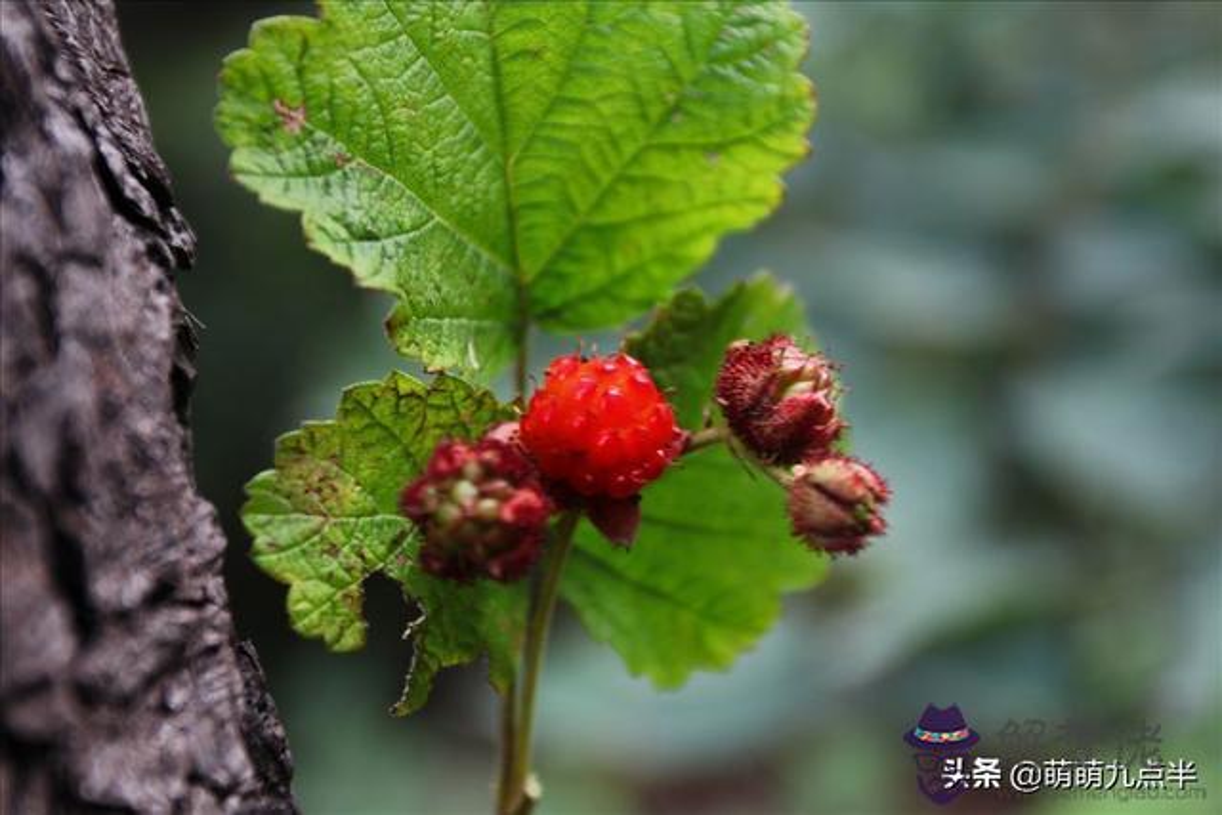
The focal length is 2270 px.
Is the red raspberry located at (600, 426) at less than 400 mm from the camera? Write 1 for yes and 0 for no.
1
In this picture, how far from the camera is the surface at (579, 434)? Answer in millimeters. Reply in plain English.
Depth: 184 mm.
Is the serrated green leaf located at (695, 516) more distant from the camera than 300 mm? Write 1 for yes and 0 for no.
0
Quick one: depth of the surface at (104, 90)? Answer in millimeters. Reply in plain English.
The depth is 180 mm.
